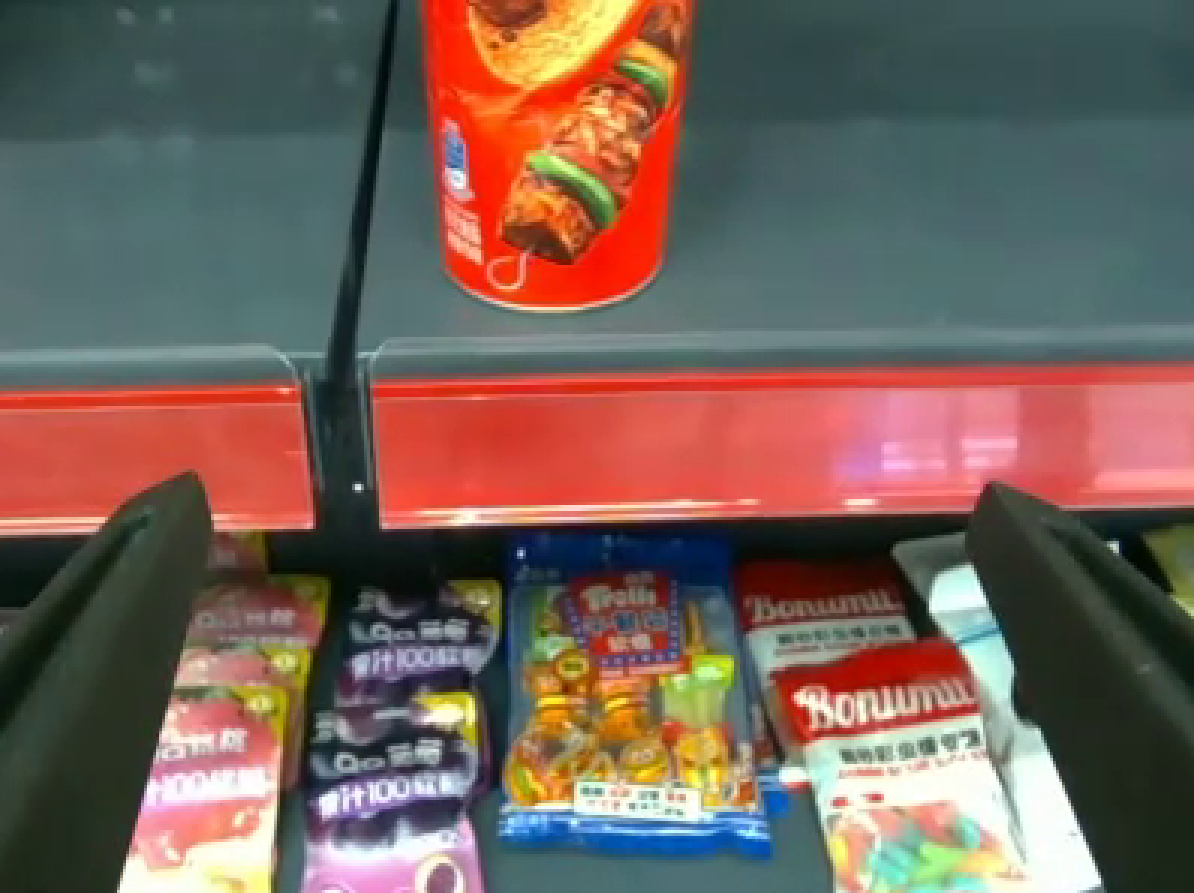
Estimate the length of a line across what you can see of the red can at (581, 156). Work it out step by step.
True size ≈ 5.3 cm
Opposite edges: (437, 156), (672, 156)
Size in pixels = 672 − 437 = 235 px
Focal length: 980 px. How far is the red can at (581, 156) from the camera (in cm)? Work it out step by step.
Depth = focal length × true size / size in pixels = 980 × 5.3 / 235 = 22.1 cm
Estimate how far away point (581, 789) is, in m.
0.542
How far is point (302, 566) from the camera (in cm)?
67.1
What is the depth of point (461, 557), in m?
0.671
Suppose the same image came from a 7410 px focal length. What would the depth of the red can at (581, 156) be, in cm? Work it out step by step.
Depth = focal length × true size / size in pixels = 7410 × 5.3 / 235 = 167.1 cm
